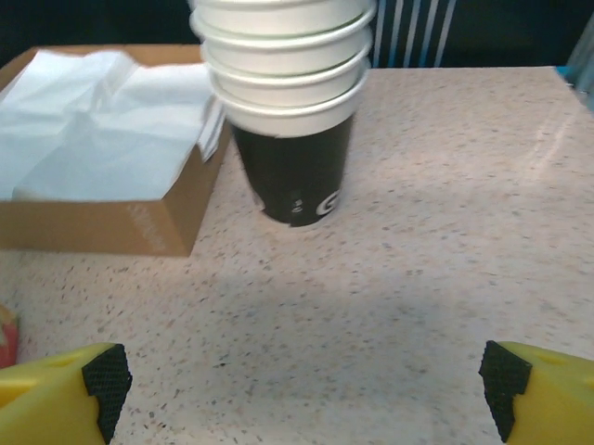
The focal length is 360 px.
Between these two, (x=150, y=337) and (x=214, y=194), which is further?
(x=214, y=194)

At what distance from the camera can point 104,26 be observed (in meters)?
0.421

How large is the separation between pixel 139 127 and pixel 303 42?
189 millimetres

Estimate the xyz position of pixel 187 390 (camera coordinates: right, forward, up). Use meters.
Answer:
(-0.060, 0.198, -0.090)

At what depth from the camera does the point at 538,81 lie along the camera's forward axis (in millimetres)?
389

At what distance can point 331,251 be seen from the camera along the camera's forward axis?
0.254 metres

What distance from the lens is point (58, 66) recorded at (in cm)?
34.9

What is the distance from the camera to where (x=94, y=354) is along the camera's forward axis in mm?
82

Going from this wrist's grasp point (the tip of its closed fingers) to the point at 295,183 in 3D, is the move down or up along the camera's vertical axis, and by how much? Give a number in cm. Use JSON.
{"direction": "up", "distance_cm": 6.1}

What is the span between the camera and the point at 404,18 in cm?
39.9

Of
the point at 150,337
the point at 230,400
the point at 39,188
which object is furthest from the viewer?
the point at 39,188

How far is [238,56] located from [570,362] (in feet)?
0.528

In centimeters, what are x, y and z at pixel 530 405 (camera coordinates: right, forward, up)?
(4.8, 7.4, -3.7)

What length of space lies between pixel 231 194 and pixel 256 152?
0.312 feet

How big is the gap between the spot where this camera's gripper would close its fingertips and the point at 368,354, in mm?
126

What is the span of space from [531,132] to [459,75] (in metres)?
0.113

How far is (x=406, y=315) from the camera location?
0.221 m

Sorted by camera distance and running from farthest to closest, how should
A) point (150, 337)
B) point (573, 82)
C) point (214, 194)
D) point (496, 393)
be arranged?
point (573, 82) > point (214, 194) > point (150, 337) > point (496, 393)

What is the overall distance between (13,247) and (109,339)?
0.387 feet

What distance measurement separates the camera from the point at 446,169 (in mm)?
304

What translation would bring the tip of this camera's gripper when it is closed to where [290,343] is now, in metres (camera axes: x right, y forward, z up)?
(-0.006, 0.120, -0.034)

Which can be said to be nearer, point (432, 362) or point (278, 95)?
point (278, 95)

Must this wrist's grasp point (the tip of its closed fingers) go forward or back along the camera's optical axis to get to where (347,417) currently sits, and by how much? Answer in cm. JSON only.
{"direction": "forward", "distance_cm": 9.3}

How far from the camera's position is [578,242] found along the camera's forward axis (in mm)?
250

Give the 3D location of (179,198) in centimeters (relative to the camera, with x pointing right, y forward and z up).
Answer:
(-7.6, 23.4, 1.8)

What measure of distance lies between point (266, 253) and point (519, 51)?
1.290ft

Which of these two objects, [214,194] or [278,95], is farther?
[214,194]
